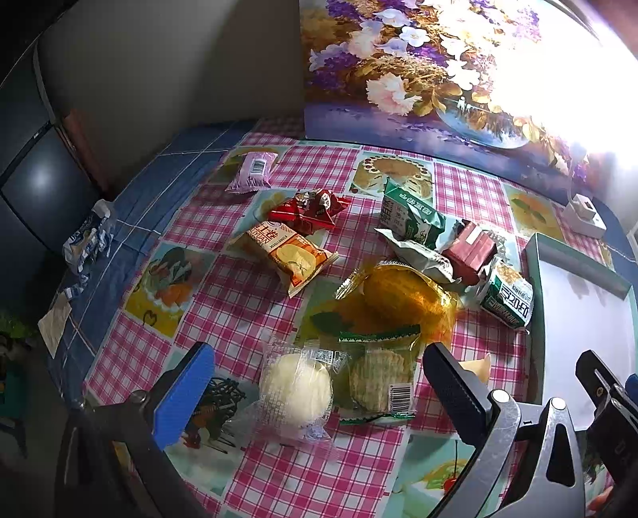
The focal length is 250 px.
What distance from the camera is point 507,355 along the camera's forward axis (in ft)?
0.593

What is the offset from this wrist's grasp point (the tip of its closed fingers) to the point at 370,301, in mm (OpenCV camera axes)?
(46, -11, 79)

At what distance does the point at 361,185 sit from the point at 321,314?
0.633ft

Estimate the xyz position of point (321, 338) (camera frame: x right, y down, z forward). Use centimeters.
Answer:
(0.3, 5.9, 21.9)

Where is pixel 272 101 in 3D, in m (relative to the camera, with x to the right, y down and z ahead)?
(-0.108, -0.405, 0.464)

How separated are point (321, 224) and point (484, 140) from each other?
1.045 ft

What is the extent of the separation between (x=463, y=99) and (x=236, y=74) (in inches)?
19.64

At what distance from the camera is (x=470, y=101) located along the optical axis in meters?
0.253

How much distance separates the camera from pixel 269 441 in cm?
17.2

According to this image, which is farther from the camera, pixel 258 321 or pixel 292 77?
pixel 292 77

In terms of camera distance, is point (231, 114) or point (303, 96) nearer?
point (303, 96)

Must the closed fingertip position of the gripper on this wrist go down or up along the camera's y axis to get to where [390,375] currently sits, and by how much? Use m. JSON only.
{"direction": "down", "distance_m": 0.043}

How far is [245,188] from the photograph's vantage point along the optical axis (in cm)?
31.5

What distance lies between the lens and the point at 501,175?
0.308 m

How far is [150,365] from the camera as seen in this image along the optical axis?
0.217 m

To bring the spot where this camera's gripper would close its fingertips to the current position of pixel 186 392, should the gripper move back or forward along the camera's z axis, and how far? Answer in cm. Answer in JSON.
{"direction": "back", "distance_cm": 5.4}

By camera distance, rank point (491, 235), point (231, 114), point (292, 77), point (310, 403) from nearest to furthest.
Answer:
1. point (310, 403)
2. point (491, 235)
3. point (292, 77)
4. point (231, 114)

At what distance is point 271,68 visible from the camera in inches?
15.61

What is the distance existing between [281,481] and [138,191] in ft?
1.913

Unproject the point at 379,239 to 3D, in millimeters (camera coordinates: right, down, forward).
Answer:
(69, -39, 270)

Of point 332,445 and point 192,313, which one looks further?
point 192,313

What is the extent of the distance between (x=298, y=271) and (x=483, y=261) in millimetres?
190

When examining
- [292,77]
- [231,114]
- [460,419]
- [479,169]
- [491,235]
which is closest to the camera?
[460,419]

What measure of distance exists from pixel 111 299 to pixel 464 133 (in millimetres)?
612

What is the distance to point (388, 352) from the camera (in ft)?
0.589

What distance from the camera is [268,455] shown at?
165mm

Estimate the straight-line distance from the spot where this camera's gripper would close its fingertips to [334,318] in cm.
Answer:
9.9
